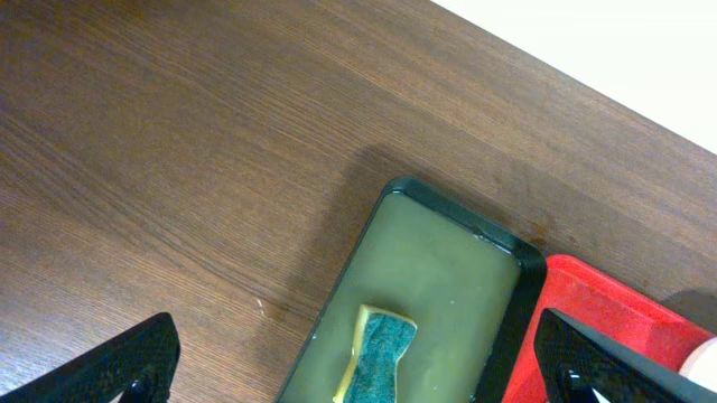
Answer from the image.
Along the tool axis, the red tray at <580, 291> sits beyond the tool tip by 25.3cm.
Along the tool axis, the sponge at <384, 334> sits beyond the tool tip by 18.1cm.
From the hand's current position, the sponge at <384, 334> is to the right.
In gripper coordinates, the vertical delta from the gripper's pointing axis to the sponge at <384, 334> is 18.9cm down.
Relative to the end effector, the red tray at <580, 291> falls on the right.
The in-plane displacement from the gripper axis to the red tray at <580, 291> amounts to 25.1cm right and 19.9cm down.
